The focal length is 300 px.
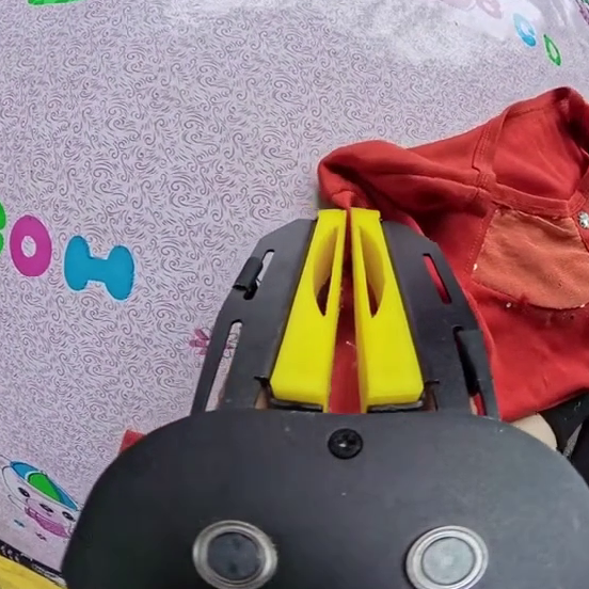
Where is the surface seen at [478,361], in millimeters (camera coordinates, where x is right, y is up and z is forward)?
(45, -19, 68)

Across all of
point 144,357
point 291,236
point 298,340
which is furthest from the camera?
point 144,357

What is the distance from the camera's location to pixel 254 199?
15.8cm

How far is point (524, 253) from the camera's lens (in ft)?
0.572

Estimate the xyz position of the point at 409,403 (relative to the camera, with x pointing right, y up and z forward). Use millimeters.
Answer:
(26, -27, 67)

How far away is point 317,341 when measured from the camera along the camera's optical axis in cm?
7.8

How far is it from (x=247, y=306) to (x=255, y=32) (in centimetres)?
16.3

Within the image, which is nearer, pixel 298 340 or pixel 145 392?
pixel 298 340

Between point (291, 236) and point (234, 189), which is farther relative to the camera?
point (234, 189)

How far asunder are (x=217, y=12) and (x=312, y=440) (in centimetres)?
21.1

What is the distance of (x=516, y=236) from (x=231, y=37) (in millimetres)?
236

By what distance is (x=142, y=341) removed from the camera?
165 mm

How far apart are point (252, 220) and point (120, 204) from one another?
0.243ft

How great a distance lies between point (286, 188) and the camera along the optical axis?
0.159 m

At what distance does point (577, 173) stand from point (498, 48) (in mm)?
135

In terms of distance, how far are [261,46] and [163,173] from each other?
0.095 meters

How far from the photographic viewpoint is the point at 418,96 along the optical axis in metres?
0.160

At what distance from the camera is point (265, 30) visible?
0.438ft

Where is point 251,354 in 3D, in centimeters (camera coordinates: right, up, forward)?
(-1.1, -1.5, 7.6)

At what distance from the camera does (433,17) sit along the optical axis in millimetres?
146

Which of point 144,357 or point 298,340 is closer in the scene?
point 298,340

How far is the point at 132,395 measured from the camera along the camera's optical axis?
17.2 cm

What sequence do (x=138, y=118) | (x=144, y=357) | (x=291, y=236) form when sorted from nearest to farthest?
(x=291, y=236) < (x=138, y=118) < (x=144, y=357)
